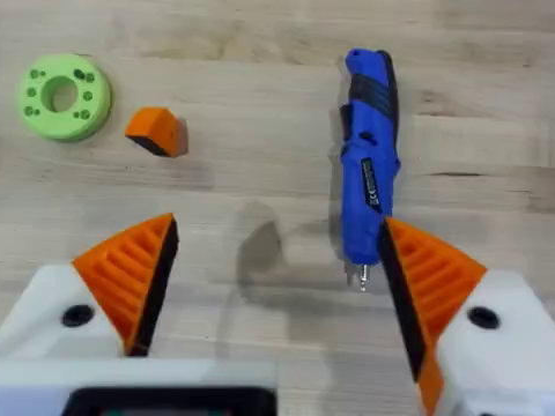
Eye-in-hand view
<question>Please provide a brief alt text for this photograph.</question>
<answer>Gripper above objects on a wooden surface</answer>
<question>Give the 3D distance separating the point at column 466, row 215 and the blue screwdriver located at column 368, row 162. (Unit: centimetres)</question>
<answer>approximately 12.0 cm</answer>
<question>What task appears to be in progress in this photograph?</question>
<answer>Possibly reaching to grasp an object</answer>
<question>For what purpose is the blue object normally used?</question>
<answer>Driving screws</answer>
